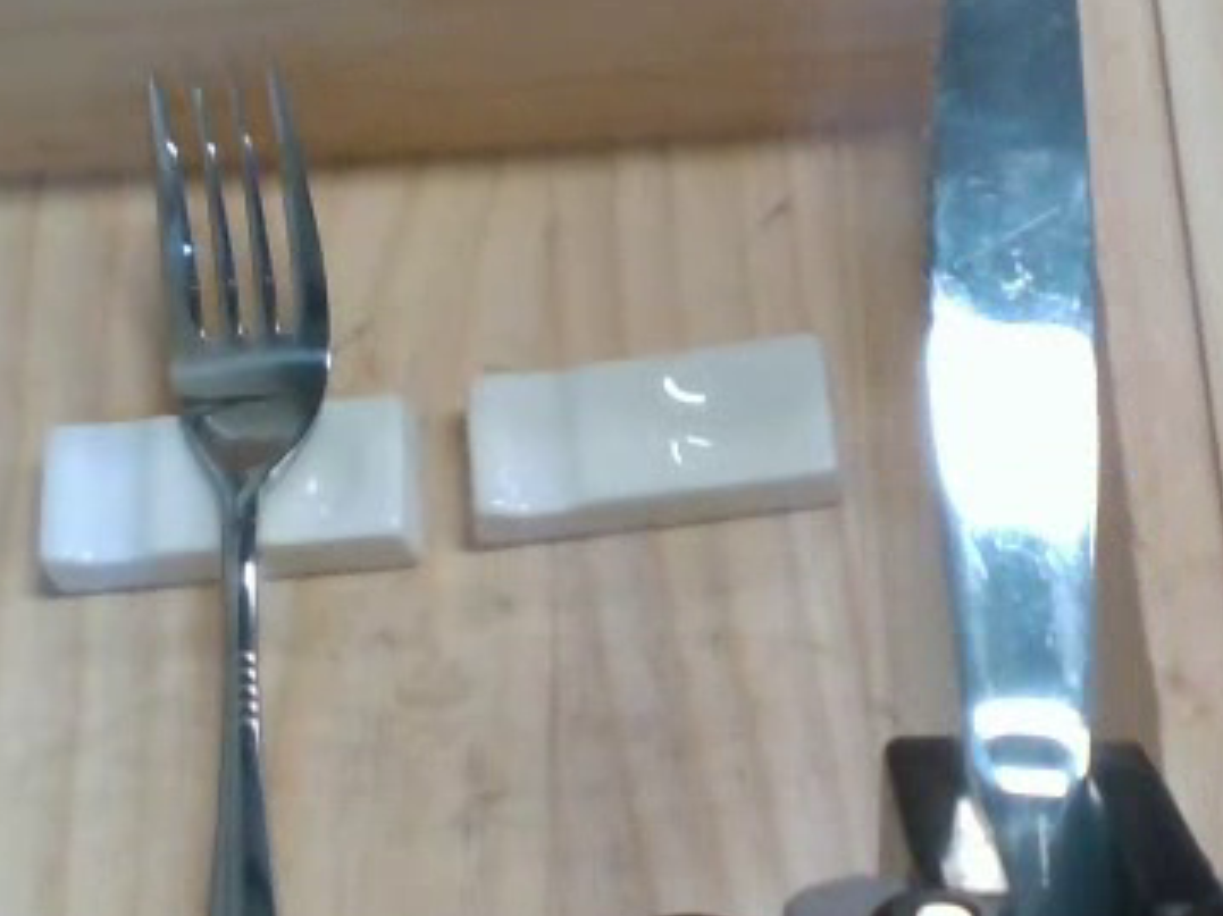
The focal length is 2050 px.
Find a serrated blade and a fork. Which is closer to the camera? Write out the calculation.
Serrated blade: pixel (1013, 386), depth ≈ 17.6 cm
Fork: pixel (250, 362), depth ≈ 41.8 cm
Depths: 17.6 < 41.8
Closer: serrated blade
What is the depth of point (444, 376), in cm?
44.1
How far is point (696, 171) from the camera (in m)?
0.454
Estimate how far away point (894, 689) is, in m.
0.410
